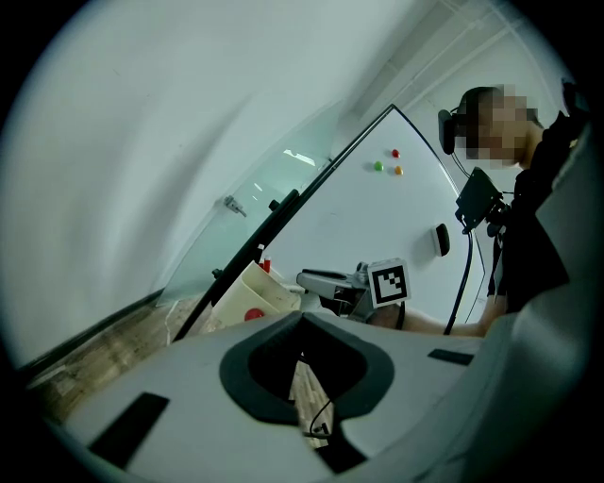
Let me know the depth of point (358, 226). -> Approximately 33.6 centimetres.
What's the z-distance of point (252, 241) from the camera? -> It's 28.7 centimetres away.
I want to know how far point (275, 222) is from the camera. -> Close to 30.0 centimetres.
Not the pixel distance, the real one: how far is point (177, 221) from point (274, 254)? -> 65.7 centimetres or so.
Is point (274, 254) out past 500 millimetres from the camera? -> no
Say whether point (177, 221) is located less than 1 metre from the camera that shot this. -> yes
